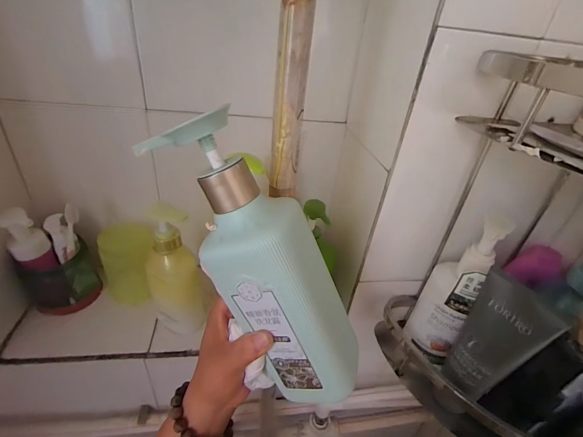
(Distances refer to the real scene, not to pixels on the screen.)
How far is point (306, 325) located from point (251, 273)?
0.062m

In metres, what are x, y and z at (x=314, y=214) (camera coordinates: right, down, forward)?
(0.032, -0.005, 0.420)

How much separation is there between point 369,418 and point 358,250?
0.373 metres

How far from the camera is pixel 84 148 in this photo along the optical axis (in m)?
0.614

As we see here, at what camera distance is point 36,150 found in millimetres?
505

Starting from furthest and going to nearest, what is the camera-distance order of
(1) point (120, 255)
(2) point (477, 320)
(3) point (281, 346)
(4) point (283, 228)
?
(1) point (120, 255) → (2) point (477, 320) → (3) point (281, 346) → (4) point (283, 228)

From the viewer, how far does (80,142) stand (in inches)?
23.70

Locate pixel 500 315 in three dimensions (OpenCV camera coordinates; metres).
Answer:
(0.210, 0.097, 0.310)

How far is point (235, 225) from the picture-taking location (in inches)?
8.50

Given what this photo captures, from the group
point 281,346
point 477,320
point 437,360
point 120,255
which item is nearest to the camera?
point 281,346

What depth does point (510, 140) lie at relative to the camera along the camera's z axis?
0.800 feet

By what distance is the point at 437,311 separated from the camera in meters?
0.373

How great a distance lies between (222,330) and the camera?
270 mm

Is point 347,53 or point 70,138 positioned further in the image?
point 70,138

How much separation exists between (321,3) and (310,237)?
0.344m

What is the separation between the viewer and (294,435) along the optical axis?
0.566 meters

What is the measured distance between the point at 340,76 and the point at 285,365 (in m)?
0.401

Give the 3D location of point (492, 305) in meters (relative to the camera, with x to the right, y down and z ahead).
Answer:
(0.204, 0.089, 0.315)

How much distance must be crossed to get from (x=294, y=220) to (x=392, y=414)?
1.759ft

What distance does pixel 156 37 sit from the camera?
0.408 meters

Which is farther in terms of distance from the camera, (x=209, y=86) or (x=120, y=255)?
(x=120, y=255)

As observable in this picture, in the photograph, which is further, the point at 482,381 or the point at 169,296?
the point at 169,296

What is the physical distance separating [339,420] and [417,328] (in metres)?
0.302
